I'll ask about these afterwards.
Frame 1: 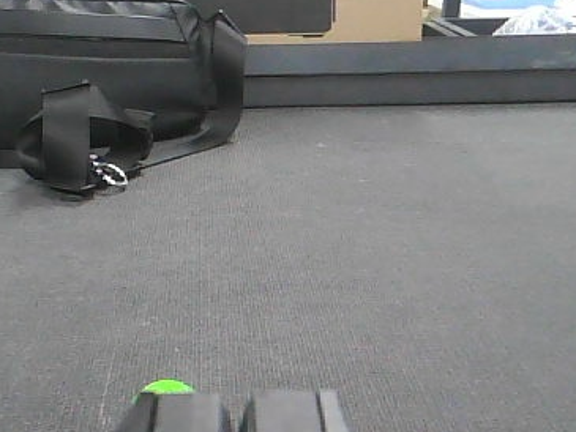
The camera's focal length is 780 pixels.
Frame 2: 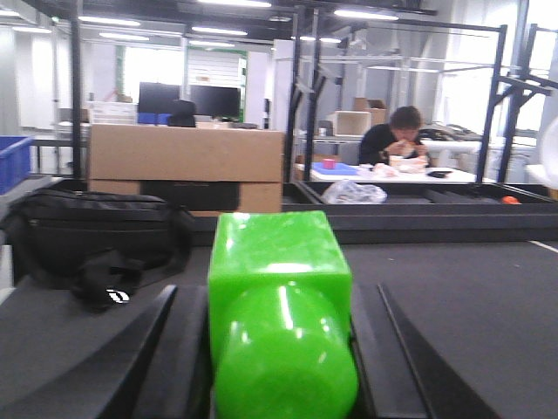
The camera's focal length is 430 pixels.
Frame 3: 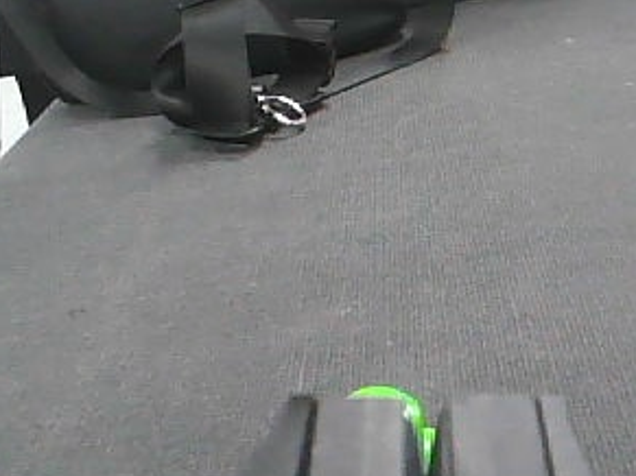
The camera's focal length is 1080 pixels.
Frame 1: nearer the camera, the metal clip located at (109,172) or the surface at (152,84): the metal clip located at (109,172)
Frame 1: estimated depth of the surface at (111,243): 0.557 m
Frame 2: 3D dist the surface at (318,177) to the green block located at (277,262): 2.160 m
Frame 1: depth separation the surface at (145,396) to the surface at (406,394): 0.287 m
